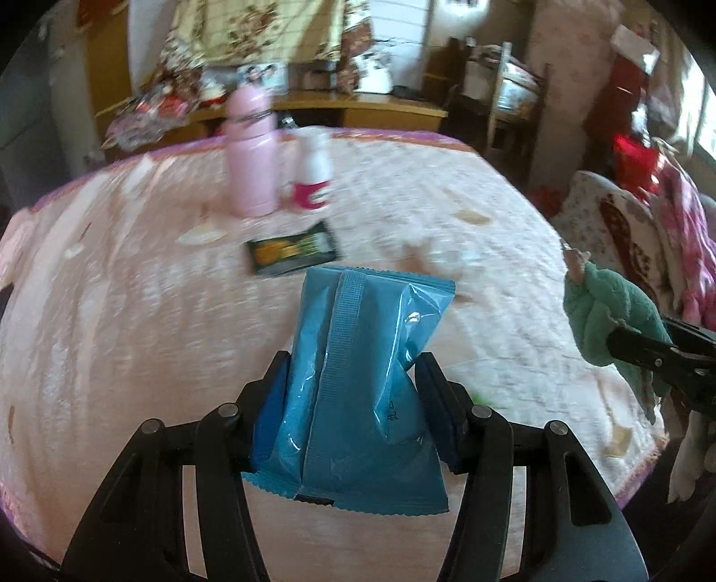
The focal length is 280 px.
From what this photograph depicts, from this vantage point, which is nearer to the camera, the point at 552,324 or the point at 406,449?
the point at 406,449

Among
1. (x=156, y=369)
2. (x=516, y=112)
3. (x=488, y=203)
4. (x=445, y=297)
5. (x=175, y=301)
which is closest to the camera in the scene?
(x=445, y=297)

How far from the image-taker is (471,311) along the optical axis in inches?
10.36

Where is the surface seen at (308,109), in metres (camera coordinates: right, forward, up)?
(-0.230, 1.167, 0.932)

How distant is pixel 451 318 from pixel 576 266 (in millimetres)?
137

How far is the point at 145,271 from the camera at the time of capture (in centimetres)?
25.7

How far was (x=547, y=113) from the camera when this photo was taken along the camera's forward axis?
102.5 centimetres

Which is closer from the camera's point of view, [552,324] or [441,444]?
[441,444]

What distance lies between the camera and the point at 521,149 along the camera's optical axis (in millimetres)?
1239

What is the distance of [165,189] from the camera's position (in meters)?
0.380

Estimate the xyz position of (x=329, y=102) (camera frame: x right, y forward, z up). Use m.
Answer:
(-0.120, 1.091, 0.912)

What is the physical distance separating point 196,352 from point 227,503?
7.80 inches

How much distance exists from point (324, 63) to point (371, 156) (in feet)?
3.617

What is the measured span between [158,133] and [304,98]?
0.741m

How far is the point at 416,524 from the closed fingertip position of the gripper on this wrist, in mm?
133

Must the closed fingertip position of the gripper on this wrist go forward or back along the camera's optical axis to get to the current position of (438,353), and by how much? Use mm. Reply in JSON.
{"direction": "forward", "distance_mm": 98}

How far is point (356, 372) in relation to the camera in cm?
10.0

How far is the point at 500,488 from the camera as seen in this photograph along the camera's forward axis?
1.76 inches

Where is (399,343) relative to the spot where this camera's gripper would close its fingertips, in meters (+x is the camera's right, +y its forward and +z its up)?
(0.019, -0.021, 0.014)

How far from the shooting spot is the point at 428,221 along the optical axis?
1.175ft

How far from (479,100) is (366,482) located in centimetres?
163.1

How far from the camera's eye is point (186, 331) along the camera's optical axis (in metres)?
0.218

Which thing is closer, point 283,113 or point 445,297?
point 445,297

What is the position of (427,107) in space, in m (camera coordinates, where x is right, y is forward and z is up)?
(0.390, 1.186, 0.984)

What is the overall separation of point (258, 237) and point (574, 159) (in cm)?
185.1

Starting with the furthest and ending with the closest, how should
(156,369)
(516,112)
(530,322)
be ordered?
1. (516,112)
2. (530,322)
3. (156,369)

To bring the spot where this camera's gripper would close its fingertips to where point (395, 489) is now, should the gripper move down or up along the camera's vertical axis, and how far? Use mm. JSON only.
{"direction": "down", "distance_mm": 34}
